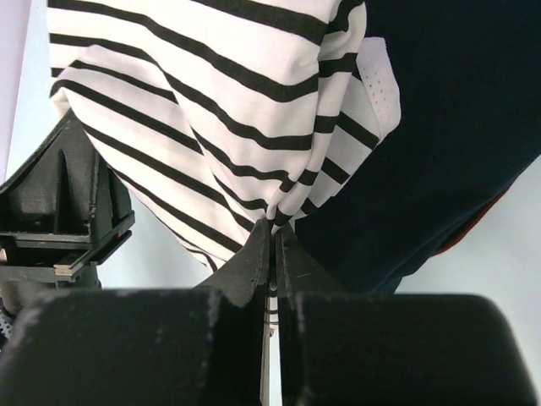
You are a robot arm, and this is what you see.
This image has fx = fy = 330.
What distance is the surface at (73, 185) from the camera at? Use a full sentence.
The distance between the lens and the surface at (73, 185) is 19.6 cm.
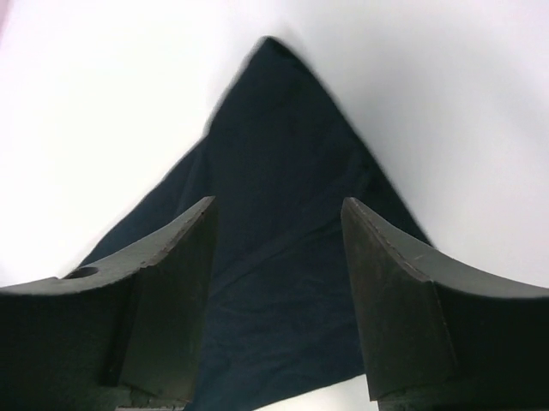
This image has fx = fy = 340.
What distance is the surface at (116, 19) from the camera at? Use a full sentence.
The distance between the lens and the surface at (116, 19) is 38.4 cm.
